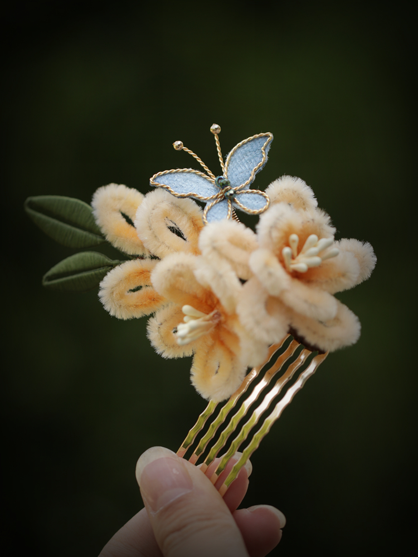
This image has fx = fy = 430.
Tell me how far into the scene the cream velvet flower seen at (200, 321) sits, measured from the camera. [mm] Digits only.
91

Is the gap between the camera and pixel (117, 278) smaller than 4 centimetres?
Nope.

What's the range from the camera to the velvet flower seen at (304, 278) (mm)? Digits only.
93

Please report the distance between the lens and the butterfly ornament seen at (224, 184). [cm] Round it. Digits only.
10

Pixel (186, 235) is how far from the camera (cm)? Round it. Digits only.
10

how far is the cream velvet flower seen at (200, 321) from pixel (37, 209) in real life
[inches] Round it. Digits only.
2

